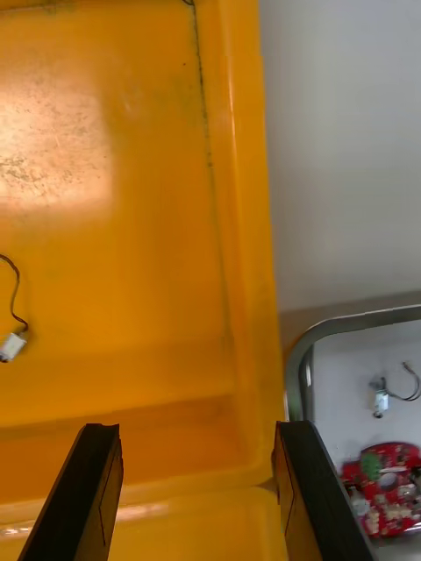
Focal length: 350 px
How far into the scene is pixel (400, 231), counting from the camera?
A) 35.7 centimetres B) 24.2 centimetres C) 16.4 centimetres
B
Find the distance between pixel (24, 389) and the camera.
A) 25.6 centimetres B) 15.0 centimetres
A
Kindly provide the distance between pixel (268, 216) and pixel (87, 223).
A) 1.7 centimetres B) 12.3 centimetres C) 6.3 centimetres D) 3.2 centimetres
B
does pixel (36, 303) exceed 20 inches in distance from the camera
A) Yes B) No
B
